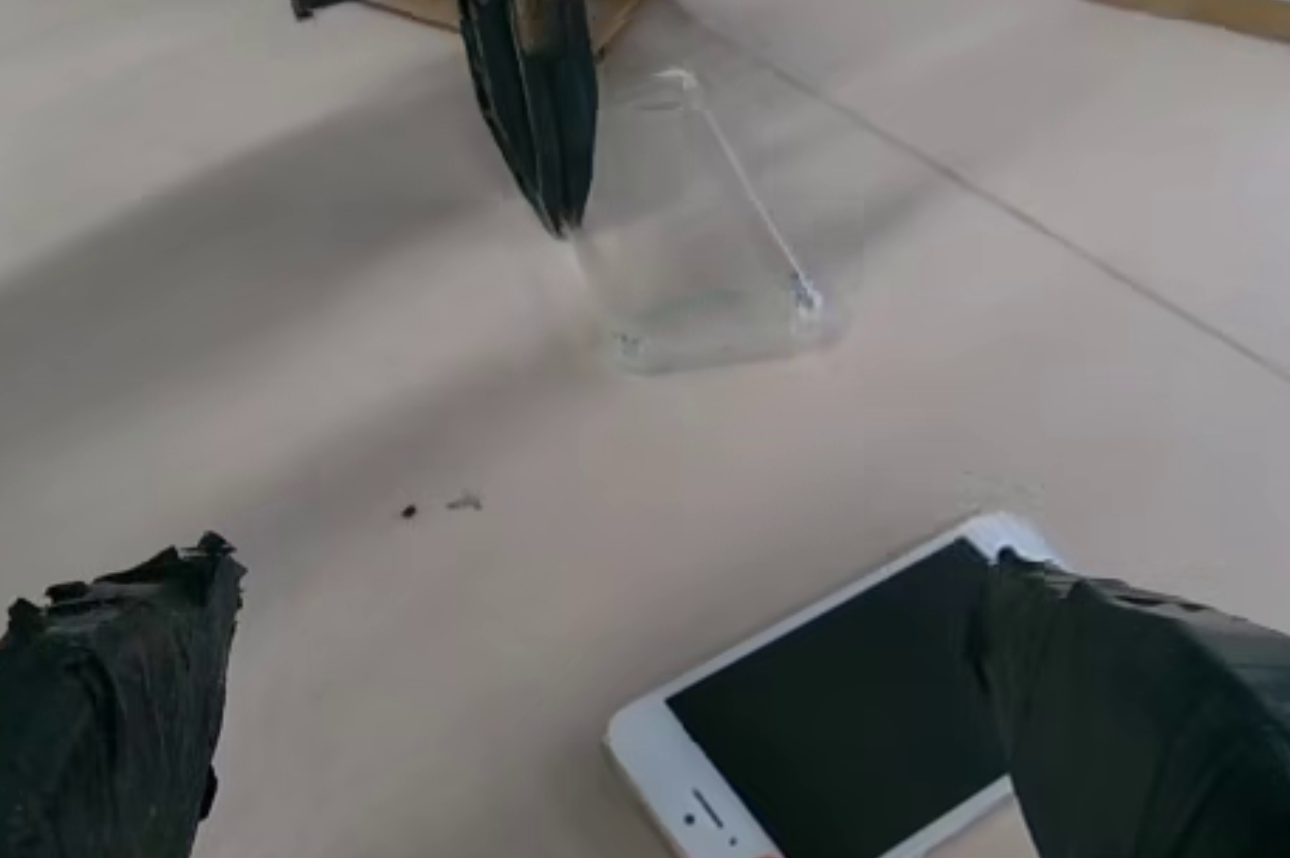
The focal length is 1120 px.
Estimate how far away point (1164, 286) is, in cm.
31.1
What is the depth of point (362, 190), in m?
0.351
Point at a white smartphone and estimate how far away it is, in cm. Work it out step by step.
Position in the image: (805, 763)
Endpoints: (804, 610), (947, 839)
Apparent size = sqrt((947 - 804)^2 + (839 - 610)^2) = 270 px
True size ≈ 5.5 cm
Depth = focal length * true size / apparent size = 1120 * 5.5 / 270 = 22.8 cm
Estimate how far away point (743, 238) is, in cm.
33.0
